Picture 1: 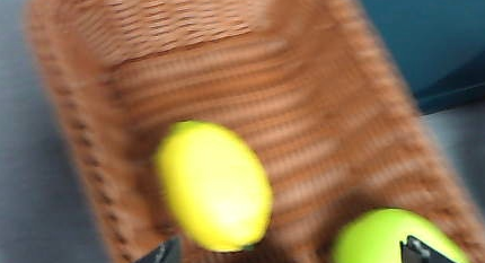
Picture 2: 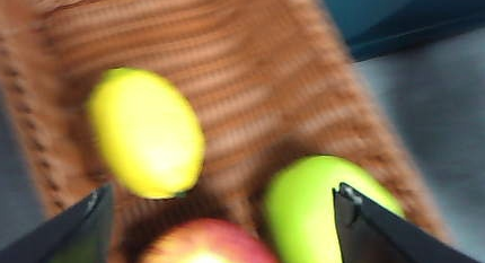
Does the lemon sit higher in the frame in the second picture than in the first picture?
yes
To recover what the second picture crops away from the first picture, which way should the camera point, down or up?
up
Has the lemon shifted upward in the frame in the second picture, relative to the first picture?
yes
